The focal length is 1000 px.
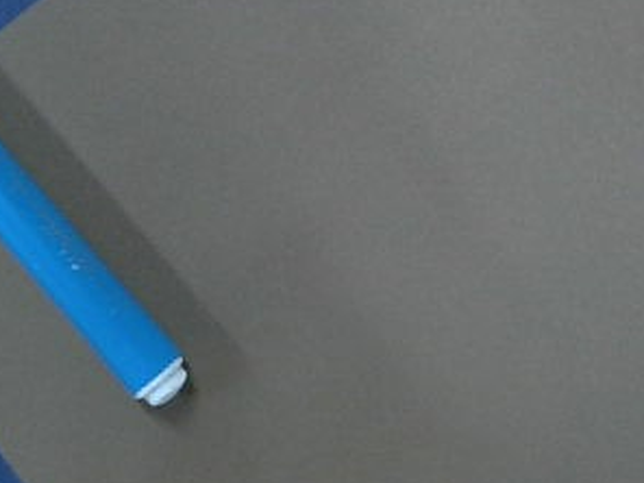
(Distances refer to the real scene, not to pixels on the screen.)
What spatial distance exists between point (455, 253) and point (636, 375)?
0.052m

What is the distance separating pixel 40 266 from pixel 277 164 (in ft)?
0.200

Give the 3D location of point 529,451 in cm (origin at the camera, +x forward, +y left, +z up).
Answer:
(24.4, -5.0, -5.1)

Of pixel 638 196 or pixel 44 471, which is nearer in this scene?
pixel 638 196

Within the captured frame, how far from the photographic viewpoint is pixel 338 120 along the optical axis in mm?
238

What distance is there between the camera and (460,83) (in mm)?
234

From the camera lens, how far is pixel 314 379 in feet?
0.807

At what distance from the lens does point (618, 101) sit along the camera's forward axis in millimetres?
232

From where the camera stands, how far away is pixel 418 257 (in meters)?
0.240

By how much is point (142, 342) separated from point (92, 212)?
1.38 inches

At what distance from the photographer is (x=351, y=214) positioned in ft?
0.788

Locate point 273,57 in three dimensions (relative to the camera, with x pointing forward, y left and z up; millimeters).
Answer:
(237, 12, 43)

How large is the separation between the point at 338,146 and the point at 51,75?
0.072 meters

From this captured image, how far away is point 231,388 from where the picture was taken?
0.813 feet

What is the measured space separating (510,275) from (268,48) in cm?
7.8

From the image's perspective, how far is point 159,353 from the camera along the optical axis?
237 millimetres

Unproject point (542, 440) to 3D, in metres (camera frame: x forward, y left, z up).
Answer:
(0.244, -0.053, -0.048)

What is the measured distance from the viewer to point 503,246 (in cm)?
23.9

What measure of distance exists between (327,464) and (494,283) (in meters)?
0.061
